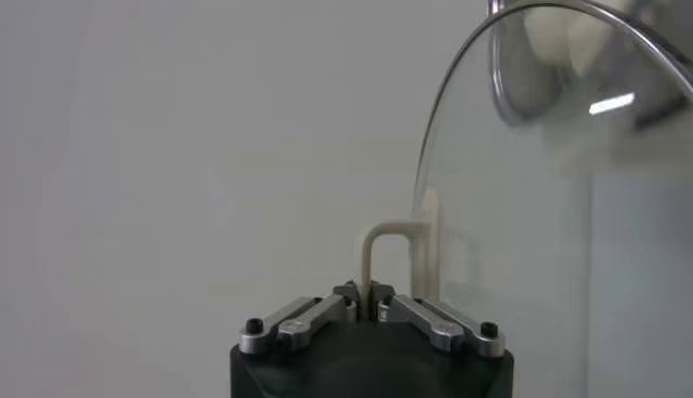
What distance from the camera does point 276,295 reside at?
58.2 centimetres

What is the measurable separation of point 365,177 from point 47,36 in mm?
605

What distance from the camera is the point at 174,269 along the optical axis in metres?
0.60

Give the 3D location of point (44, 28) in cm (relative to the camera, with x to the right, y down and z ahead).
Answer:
(-52.7, -29.8, 61.3)

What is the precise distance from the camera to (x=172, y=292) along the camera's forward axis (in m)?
0.60

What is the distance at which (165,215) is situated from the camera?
602 millimetres

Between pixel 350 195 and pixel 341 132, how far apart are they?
0.10 m

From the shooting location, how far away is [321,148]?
1.927 feet

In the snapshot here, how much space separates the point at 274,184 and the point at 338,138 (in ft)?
0.42

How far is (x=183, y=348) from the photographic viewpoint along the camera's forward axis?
0.59 m

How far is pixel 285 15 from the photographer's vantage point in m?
0.60

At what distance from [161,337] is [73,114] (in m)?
0.41

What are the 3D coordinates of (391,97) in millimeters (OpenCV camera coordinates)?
(71, -167, 581)

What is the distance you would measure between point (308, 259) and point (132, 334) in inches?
12.88

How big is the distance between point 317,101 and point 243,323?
0.39 metres

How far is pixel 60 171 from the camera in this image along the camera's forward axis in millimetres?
609

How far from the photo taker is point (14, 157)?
60.8 centimetres

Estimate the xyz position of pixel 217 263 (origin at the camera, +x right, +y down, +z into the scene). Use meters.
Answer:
(-0.219, 0.105, 0.593)
